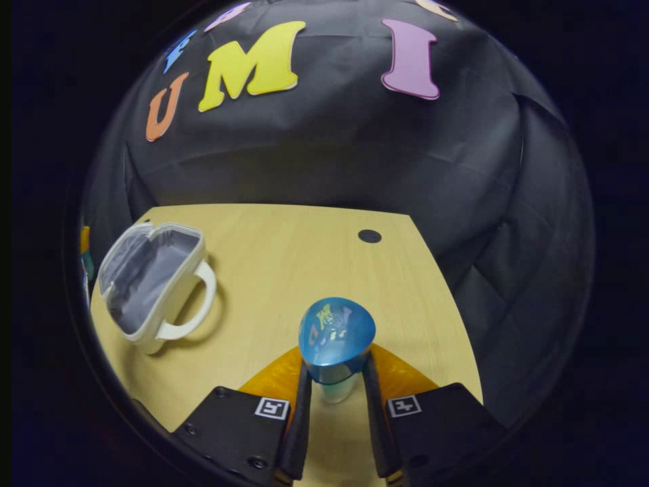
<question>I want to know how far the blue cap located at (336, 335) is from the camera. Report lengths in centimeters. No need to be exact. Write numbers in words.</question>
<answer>Nine centimetres.</answer>
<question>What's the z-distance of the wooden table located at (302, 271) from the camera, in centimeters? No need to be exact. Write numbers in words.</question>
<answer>Forty-one centimetres.</answer>
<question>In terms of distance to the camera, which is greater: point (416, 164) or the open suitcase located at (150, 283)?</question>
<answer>Point (416, 164).</answer>
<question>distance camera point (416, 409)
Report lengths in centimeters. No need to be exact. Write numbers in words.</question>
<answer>Six centimetres.</answer>
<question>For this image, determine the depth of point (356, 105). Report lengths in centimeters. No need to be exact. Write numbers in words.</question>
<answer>Forty-eight centimetres.</answer>
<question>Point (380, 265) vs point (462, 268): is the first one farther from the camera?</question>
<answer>Nope.</answer>
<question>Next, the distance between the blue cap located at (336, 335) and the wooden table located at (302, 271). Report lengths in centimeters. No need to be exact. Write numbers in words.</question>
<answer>Thirty-two centimetres.</answer>
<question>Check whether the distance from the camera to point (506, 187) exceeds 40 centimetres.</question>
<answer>Yep.</answer>
